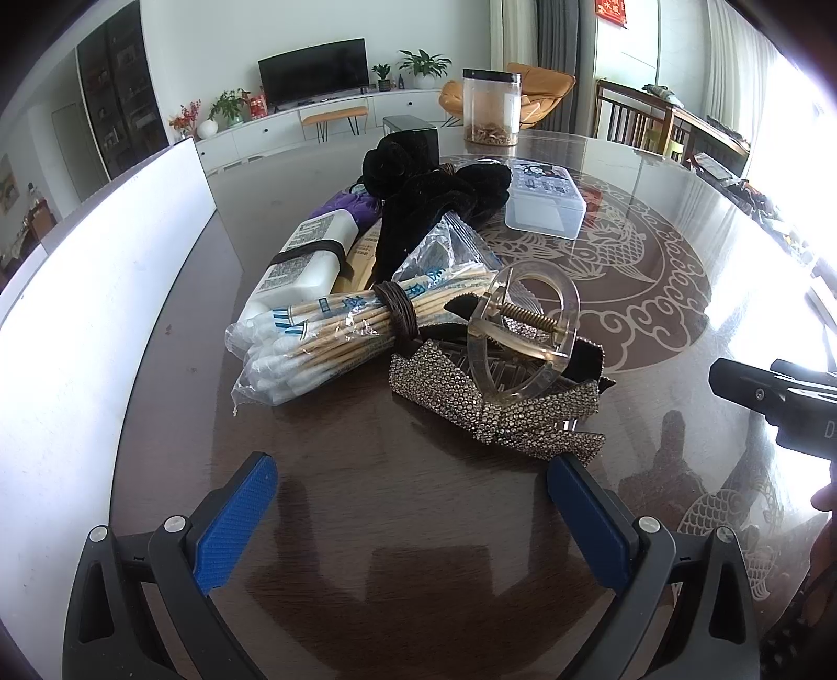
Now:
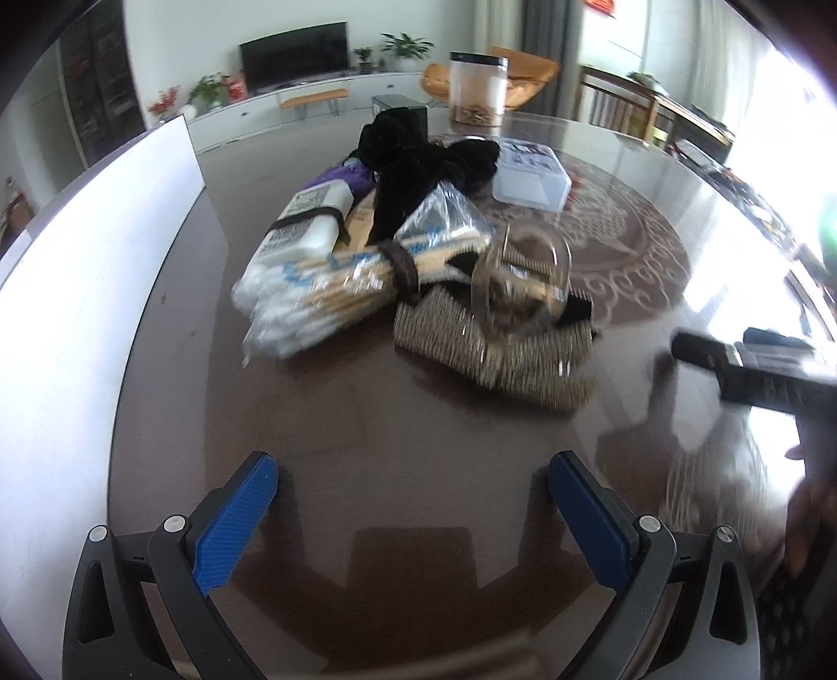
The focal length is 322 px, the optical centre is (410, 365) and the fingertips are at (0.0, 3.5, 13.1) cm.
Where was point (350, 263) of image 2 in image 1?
[343, 309]
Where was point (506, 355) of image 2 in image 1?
[503, 415]
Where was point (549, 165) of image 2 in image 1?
[564, 189]
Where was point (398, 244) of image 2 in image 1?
[396, 285]
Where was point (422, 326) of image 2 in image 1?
[417, 377]
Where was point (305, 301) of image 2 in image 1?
[294, 350]
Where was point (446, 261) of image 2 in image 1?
[446, 305]
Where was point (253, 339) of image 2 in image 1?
[242, 388]
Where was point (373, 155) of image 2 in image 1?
[376, 183]
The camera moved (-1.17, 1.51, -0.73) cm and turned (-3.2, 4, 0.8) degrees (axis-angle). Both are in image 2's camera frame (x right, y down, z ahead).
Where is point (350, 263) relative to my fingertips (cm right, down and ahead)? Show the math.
Match in image 1: (343, 309)
Lens distortion: small
Without the rotation = (343, 309) rotated by (3.2, -4, -0.8) degrees = (317, 290)
Parallax in x = 317 - 350 = -33 px
Pixels from centre = 317 - 410 = -93 px
Depth = (focal length * move right - pixels from centre * move ahead) / parallax = (322 * (-1.17) - (-93) * (-0.73)) / (-33) = (-376.74 - 67.89) / (-33) = -444.63 / (-33) = 13.5 cm
Right of the camera ~ -2.7 cm
Down from the camera ~ -4.5 cm
Offset = (right, down, depth) - fingertips = (-2.7, -4.5, 13.5) - (0.0, 3.5, 13.1) = (-2.7, -8.0, 0.4) cm
Would the fingertips close on that exact spot? no
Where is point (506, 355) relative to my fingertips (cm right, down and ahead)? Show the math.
Match in image 1: (503, 415)
Lens distortion: small
Without the rotation = (503, 415) rotated by (3.2, -4, -0.8) degrees = (479, 395)
Parallax in y = 395 - 355 = 40 px
Pixels from centre = 395 - 365 = 30 px
Depth = (focal length * move down - pixels from centre * move ahead) / parallax = (322 * 1.51 - 30 * (-0.73)) / 40 = (486.22 - (-21.9)) / 40 = 508.12 / 40 = 12.7 cm
Right of the camera = (x - centre x) * depth / focal length = (506 - 410) * 12.7 / 322 = 3.8 cm
Down from the camera = (y - centre y) * depth / focal length = (355 - 365) * 12.7 / 322 = -0.4 cm
Offset = (right, down, depth) - fingertips = (3.8, -0.4, 12.7) - (0.0, 3.5, 13.1) = (3.8, -3.9, -0.4) cm
Would the fingertips close on that exact spot? no
